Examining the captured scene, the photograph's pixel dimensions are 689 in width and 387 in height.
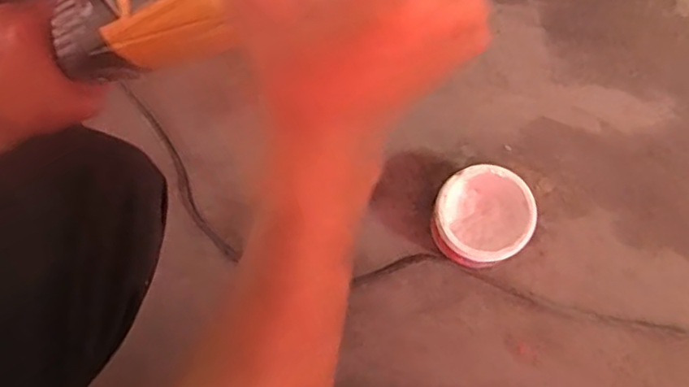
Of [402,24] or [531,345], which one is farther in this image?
[531,345]

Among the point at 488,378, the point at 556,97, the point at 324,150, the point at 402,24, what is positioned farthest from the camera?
the point at 556,97

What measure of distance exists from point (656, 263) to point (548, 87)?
252 millimetres

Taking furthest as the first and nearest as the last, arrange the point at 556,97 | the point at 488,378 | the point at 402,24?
the point at 556,97 > the point at 488,378 > the point at 402,24

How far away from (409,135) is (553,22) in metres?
0.247

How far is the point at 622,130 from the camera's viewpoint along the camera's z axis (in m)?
0.763

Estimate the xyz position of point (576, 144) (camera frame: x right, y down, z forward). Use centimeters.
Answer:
(29.0, -6.1, 76.5)

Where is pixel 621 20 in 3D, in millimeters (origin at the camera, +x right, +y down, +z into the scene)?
(360, -224, 793)

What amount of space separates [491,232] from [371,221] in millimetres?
145

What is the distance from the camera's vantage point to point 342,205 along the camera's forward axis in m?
0.264

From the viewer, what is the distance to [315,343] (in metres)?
0.302

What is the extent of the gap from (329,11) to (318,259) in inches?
4.47

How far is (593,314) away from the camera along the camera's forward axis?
2.323 ft

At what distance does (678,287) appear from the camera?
710mm

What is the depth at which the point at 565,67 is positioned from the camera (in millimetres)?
789

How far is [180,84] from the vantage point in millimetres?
770

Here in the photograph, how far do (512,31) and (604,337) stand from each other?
399mm

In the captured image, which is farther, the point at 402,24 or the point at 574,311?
the point at 574,311

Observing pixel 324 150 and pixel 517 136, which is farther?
pixel 517 136

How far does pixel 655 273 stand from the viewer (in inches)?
28.19

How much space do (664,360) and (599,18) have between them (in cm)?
43.2

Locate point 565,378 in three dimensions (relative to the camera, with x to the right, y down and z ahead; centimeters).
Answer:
(25.3, 21.1, 69.8)

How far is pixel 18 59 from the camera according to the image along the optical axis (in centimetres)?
43.4
